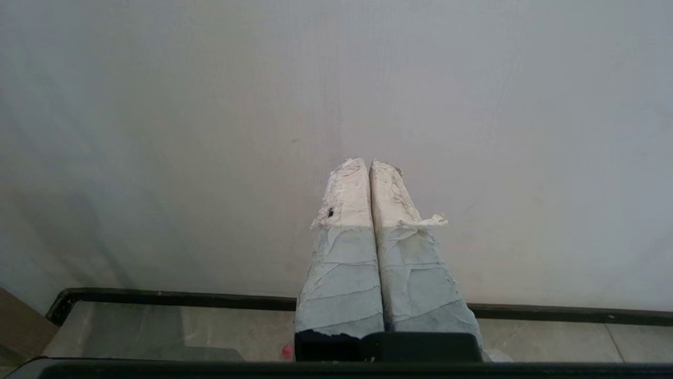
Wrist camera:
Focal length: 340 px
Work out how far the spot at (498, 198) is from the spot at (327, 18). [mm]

roughly 354 mm

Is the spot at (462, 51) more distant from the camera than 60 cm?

no

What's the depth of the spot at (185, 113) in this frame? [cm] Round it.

Roughly 43 cm from the viewpoint.

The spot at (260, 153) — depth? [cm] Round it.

Roughly 47 cm from the viewpoint.

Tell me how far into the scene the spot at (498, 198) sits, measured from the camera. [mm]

Roughly 509 mm.

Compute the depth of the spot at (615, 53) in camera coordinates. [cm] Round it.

35 cm or so.

